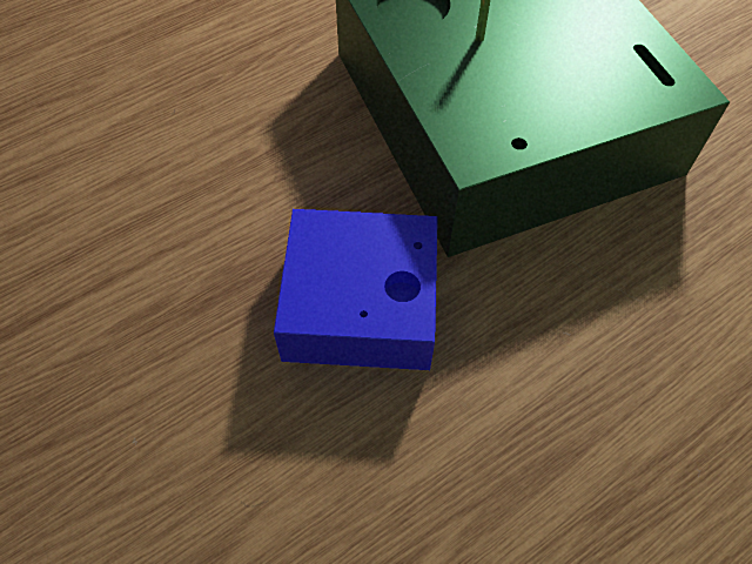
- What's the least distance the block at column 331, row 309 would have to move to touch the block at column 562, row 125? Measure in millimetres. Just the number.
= 6
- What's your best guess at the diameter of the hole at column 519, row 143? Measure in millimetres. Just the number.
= 9
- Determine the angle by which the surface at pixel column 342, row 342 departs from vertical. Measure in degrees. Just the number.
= 1
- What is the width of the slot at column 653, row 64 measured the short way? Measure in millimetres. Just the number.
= 8
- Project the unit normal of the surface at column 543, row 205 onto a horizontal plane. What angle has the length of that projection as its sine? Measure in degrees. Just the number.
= 90
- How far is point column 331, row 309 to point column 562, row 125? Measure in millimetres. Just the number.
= 158
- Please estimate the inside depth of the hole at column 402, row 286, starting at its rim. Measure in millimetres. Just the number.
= 12
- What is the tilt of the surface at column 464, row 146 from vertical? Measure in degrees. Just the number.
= 90
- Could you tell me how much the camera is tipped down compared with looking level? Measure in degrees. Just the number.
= 59
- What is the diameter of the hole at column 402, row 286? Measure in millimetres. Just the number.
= 19
